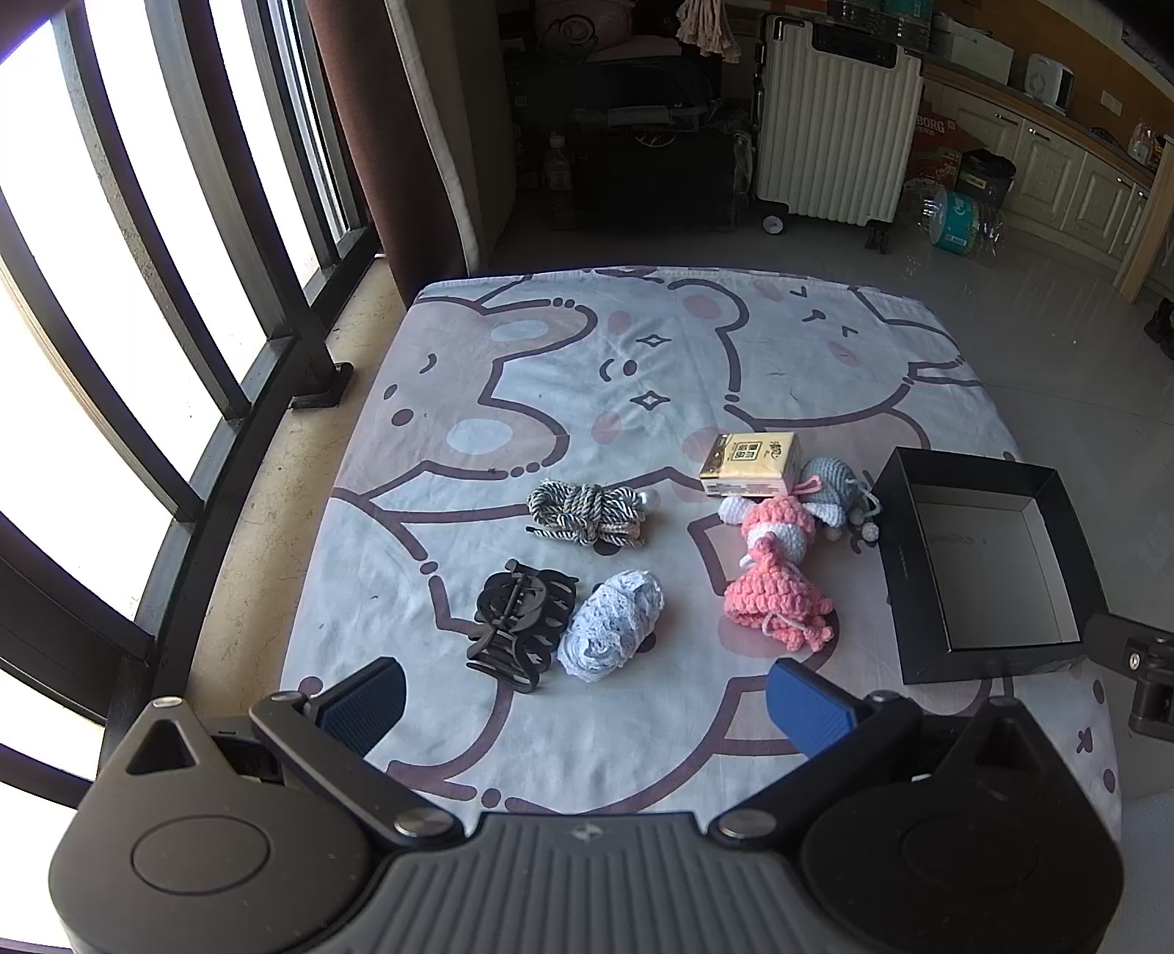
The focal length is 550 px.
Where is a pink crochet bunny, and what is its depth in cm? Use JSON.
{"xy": [772, 597], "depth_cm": 34.0}
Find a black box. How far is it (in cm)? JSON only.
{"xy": [992, 577], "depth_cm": 38.2}
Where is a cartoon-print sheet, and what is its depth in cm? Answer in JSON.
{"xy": [596, 376], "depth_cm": 53.3}
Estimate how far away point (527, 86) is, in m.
0.936
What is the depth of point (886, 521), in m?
0.394
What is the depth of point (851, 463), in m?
0.455
